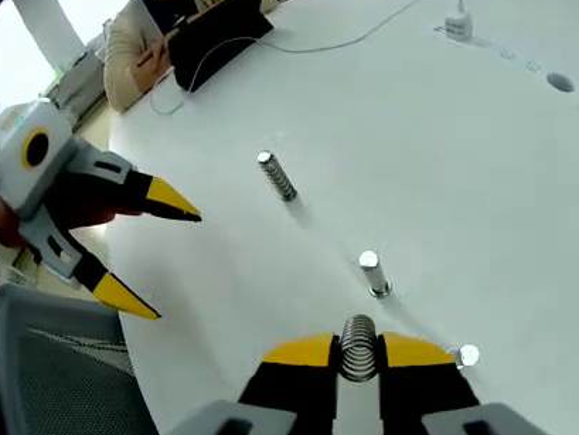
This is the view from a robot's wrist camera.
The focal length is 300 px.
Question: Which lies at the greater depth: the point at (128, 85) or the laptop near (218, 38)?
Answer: point at (128, 85)

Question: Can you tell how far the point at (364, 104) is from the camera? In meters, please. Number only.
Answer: 0.316

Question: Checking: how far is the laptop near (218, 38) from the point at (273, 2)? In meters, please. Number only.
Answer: 0.266

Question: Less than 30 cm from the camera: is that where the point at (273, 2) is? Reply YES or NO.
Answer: NO

